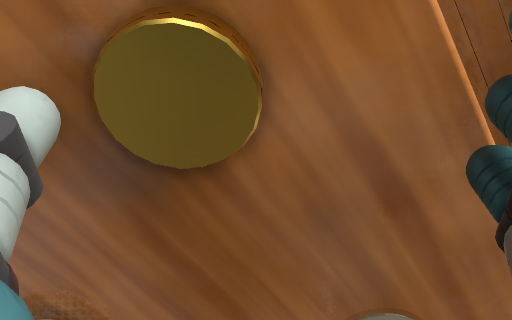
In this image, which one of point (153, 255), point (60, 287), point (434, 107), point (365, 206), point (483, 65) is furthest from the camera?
point (483, 65)

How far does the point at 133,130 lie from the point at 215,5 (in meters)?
0.070

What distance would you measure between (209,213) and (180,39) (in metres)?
0.117

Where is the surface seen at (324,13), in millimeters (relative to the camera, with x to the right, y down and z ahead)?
(30, -65, 204)

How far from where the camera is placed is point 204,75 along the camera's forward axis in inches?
8.00

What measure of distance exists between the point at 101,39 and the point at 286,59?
87 millimetres

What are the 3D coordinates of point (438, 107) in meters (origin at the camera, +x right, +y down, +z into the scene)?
(0.092, -0.026, 0.231)

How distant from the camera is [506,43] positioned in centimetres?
116.5

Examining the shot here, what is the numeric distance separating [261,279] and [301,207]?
0.229 ft

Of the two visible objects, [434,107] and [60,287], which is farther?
[60,287]

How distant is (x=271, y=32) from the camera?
0.688ft

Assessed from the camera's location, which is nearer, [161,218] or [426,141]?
[426,141]

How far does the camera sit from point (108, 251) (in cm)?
29.8

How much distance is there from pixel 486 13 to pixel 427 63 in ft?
3.512

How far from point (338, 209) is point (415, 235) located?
5.4cm

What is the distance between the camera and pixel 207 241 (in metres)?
0.291

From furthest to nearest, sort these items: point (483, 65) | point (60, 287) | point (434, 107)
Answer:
1. point (483, 65)
2. point (60, 287)
3. point (434, 107)

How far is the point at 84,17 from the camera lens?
0.207 meters

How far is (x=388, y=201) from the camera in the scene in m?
0.269

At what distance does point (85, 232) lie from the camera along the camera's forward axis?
0.288 metres

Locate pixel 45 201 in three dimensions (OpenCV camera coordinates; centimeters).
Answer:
(-12.5, 2.5, 27.3)

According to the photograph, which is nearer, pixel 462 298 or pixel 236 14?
pixel 236 14

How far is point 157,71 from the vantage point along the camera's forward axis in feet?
0.664
